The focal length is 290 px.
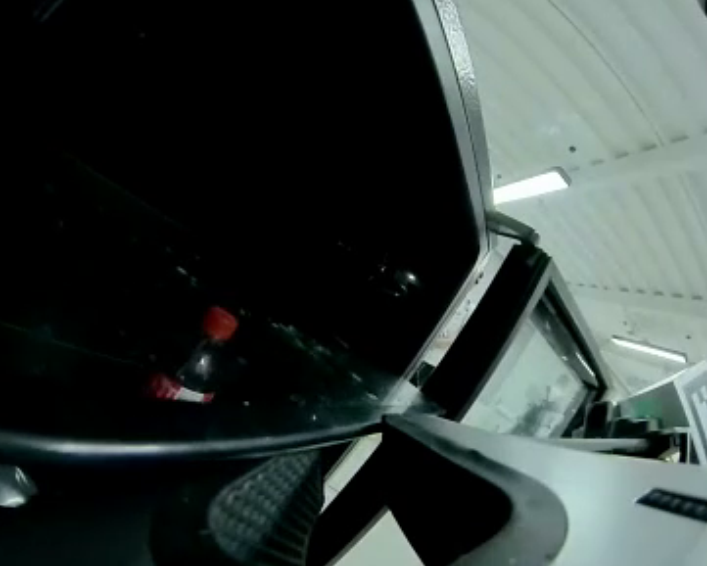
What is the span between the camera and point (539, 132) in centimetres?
190.0

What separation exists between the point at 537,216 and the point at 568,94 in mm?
1563

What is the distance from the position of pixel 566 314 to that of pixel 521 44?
2.007m

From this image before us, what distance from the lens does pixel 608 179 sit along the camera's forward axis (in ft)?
5.887

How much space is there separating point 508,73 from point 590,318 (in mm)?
3613

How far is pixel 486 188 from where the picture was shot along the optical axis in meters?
0.216

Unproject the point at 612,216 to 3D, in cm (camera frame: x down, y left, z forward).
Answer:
(-56.2, -225.4, 206.7)

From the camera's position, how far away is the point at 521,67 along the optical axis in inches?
59.66

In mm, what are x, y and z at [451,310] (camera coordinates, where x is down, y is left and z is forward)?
(26, -93, 274)

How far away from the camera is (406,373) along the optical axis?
269 millimetres

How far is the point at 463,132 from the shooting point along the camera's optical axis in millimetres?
155

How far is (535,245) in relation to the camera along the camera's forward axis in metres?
0.257

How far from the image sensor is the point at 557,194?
2363mm

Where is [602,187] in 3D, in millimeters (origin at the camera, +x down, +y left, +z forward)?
(-754, -1999, 1902)

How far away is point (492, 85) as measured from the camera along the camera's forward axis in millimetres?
1803

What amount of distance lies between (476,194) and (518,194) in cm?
246.1

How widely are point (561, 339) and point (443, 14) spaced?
1.216ft
